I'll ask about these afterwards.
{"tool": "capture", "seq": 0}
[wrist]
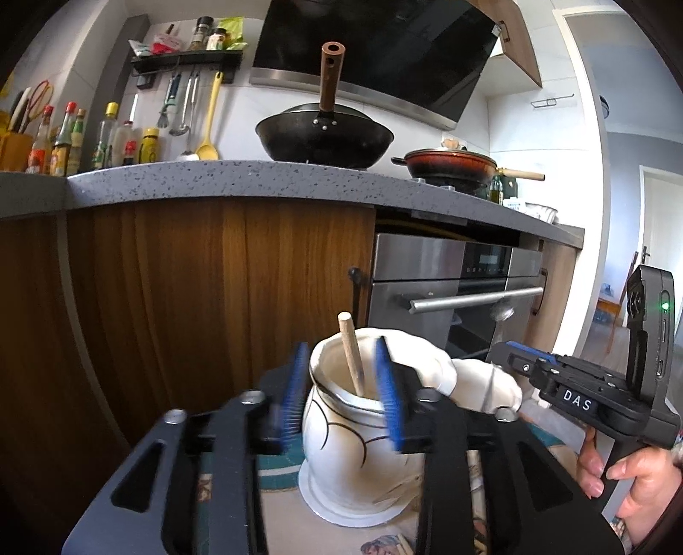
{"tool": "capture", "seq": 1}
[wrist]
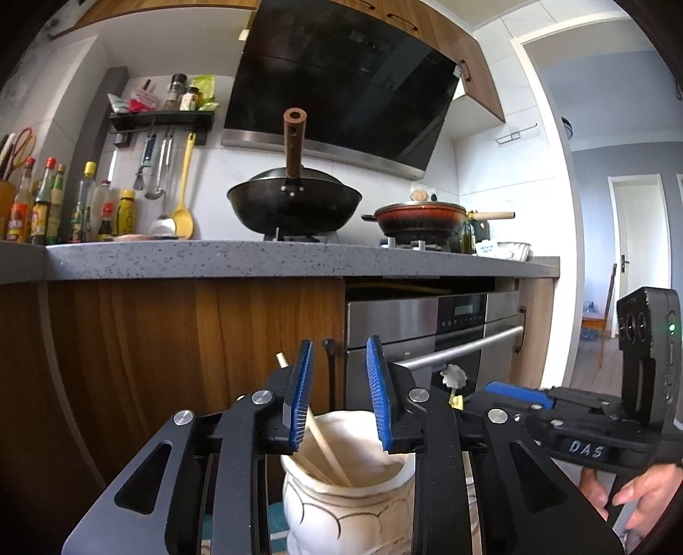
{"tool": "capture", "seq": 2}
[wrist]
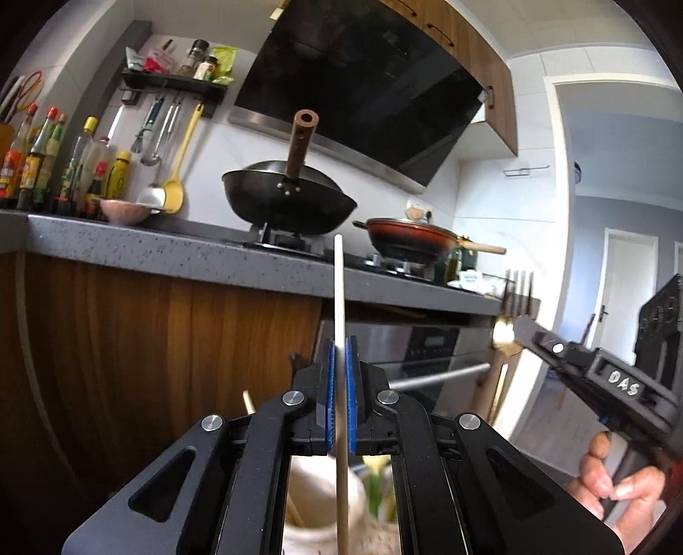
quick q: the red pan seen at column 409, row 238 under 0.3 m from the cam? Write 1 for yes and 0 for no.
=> 0
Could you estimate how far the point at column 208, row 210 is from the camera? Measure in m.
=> 0.769
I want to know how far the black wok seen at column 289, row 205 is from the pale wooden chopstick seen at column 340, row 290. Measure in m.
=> 0.433
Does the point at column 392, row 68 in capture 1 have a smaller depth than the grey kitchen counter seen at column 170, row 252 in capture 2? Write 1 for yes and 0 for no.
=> 0
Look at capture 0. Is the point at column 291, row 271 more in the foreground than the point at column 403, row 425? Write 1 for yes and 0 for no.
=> 0
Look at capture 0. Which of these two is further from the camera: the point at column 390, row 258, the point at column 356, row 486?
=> point at column 390, row 258
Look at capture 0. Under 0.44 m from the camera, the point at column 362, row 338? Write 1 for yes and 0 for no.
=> 1
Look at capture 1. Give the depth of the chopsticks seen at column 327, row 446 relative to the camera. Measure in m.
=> 0.145
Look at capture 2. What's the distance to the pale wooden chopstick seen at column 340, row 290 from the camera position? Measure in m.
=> 0.153
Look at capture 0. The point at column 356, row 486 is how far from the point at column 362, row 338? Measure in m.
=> 0.100
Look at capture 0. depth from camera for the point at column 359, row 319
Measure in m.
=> 0.420
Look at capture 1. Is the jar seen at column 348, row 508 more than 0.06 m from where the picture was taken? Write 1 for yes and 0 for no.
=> 1
